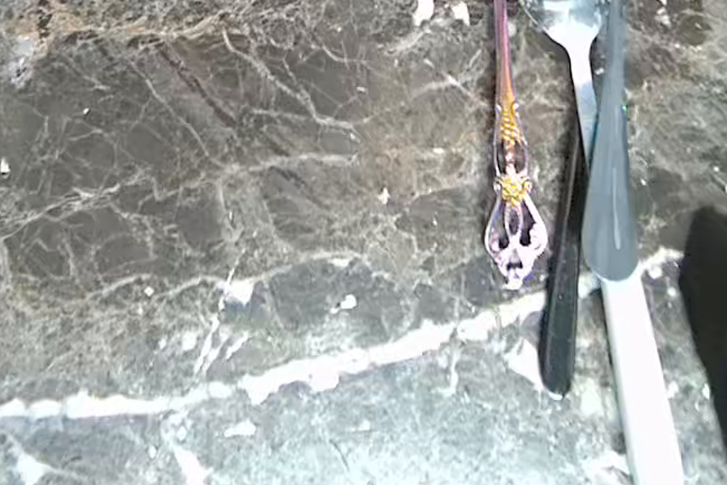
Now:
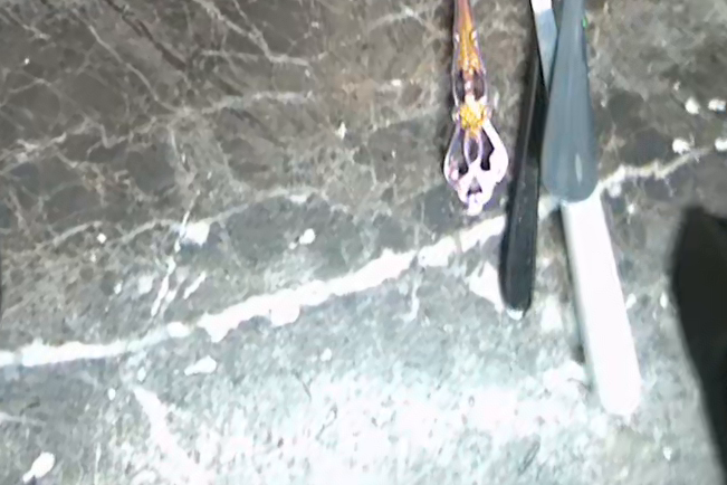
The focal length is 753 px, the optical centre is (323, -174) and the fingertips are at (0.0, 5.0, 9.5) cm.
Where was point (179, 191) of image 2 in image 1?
[225, 248]
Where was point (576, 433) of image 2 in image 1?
out of view
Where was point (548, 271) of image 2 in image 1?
[588, 353]
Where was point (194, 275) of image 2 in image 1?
[237, 335]
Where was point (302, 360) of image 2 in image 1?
[340, 430]
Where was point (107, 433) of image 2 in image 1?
out of view
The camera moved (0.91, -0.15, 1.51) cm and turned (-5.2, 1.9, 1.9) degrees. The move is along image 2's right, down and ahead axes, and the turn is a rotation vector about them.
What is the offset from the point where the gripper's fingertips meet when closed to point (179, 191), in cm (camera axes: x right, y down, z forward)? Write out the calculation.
In image 1: (225, 248)
Lens distortion: small
Corrected for the turn = (225, 248) rotated by (5.2, -1.9, -1.9) degrees = (217, 167)
Parallax in x = 217 - 179 = 38 px
Pixels from centre = 217 - 323 = -106 px
Depth = (focal length × move right - pixels from centre × move ahead) / parallax = (753 × 0.91 - (-106) × 1.51) / 38 = (685.23 - (-160.06)) / 38 = 845.29 / 38 = 22.2 cm
Right of the camera ≈ -4.2 cm
Down from the camera ≈ 10.1 cm
Offset = (right, down, depth) - fingertips = (-4.2, 10.1, 22.2) - (0.0, 5.0, 9.5) = (-4.2, 5.1, 12.7) cm
Between the fingers? no
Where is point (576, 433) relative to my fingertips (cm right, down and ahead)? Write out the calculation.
In image 1: out of view, so can't triangulate
Depth by eye ≈ 23.8 cm
Right of the camera ≈ 8.1 cm
Down from the camera ≈ 18.0 cm
Offset = (right, down, depth) - fingertips = (8.1, 18.0, 23.8) - (0.0, 5.0, 9.5) = (8.1, 13.0, 14.3) cm
Between the fingers? no
